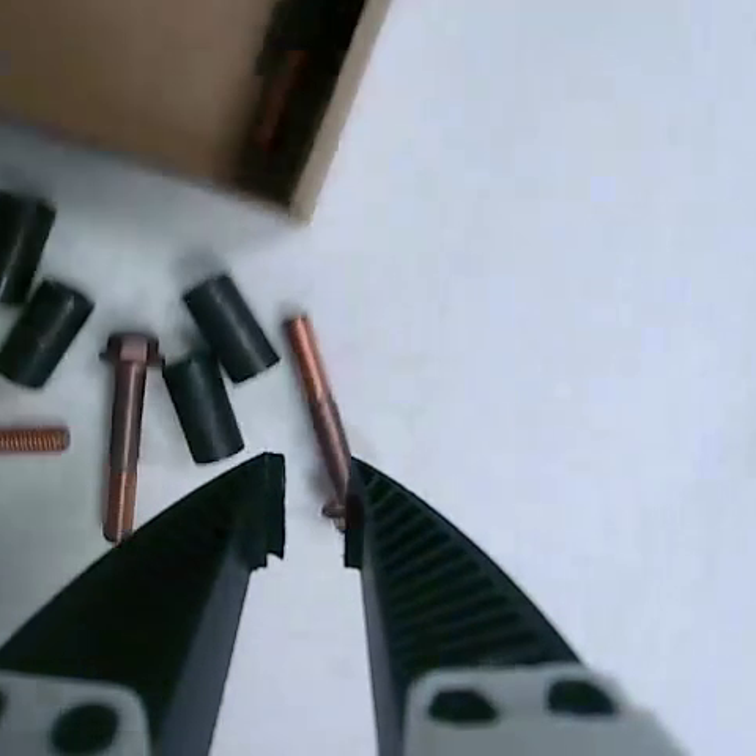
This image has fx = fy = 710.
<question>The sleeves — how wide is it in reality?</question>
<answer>17 millimeters</answer>
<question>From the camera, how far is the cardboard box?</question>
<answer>217 millimeters</answer>
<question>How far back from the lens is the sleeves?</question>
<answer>220 millimeters</answer>
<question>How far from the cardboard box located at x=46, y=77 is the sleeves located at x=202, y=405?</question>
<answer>110 millimeters</answer>
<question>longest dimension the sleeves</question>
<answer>35 millimeters</answer>
